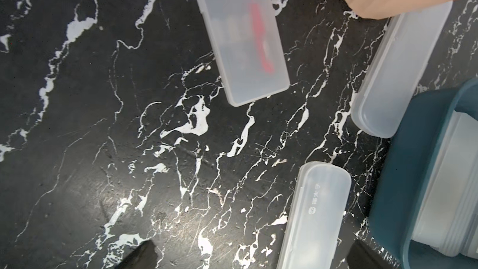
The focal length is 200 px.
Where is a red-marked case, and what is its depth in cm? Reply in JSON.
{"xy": [240, 36], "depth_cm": 19.3}
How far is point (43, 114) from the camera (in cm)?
17.4
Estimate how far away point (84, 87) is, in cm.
17.9
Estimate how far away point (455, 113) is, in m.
0.288
